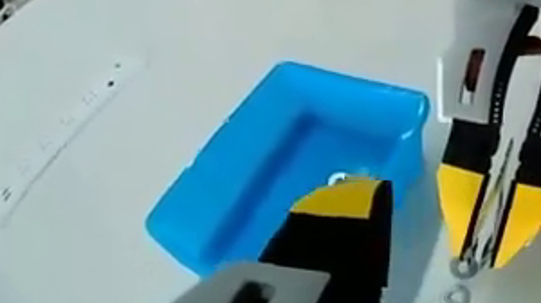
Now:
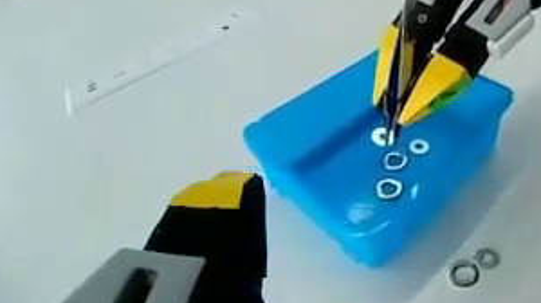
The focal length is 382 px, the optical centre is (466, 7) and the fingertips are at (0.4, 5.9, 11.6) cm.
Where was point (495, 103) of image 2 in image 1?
[409, 111]
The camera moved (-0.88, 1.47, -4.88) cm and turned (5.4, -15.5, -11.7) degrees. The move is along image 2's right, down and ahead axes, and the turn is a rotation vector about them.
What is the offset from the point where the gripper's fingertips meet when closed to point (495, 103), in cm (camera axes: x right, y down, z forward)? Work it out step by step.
In image 1: (409, 111)
Lens distortion: small
With the camera's turn undone = (409, 111) rotated by (-5.4, 15.5, 11.7) degrees = (488, 146)
Shift in y = 146 - 103 = 43 px
Pixels from centre = 146 - 7 = 139 px
Depth = (focal length * move down - pixels from centre * move ahead) / shift = (382 * 1.47 - 139 * (-4.88)) / 43 = (561.54 - (-678.32)) / 43 = 1239.86 / 43 = 28.8 cm
Right of the camera ≈ 2.2 cm
Down from the camera ≈ 7.4 cm
Offset = (right, down, depth) - fingertips = (2.2, 7.4, 28.8) - (0.4, 5.9, 11.6) = (1.8, 1.5, 17.2) cm
Is that point where the fingertips would close? no
